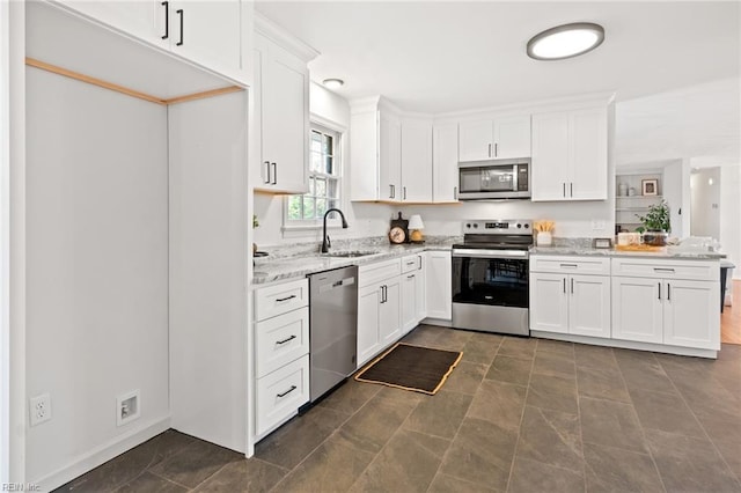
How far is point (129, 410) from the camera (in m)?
2.029
